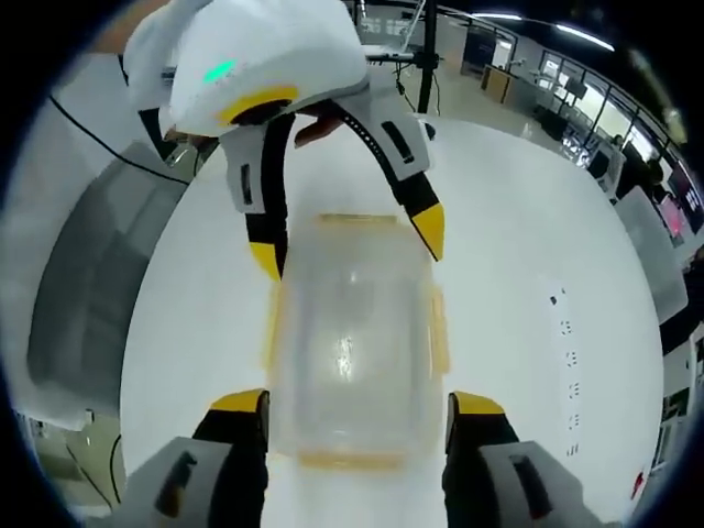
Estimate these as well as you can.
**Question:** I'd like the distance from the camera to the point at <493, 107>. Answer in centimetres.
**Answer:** 230.9

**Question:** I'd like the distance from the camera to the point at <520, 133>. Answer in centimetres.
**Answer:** 194.8

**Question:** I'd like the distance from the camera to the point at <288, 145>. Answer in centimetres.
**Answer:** 37.6

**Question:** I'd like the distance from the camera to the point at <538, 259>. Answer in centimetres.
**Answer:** 24.8

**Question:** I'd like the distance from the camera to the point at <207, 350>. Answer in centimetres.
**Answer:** 20.6

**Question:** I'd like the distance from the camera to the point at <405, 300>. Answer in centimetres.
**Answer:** 22.2

